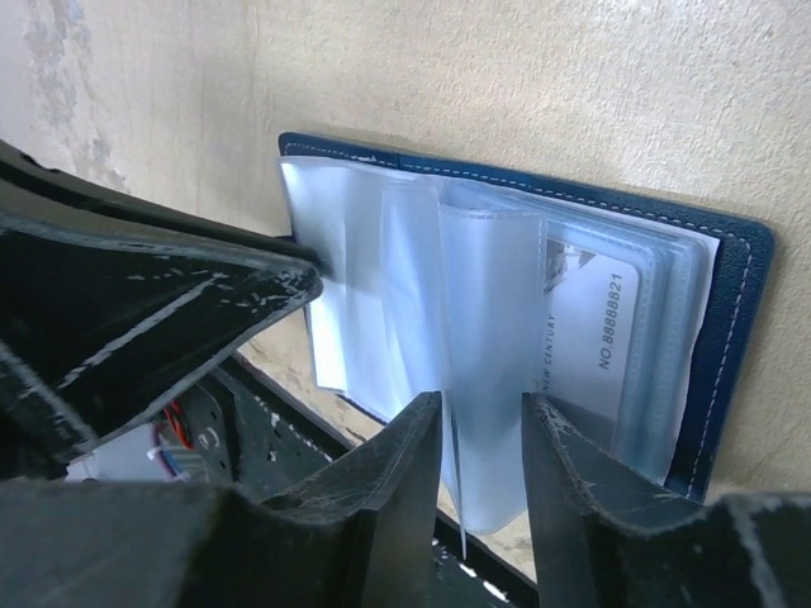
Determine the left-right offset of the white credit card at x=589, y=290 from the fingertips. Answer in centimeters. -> Right 2.6 centimeters.
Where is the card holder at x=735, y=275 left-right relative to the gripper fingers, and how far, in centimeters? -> Right 5.4 centimeters.
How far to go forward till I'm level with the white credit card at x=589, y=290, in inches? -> 0.4 inches.
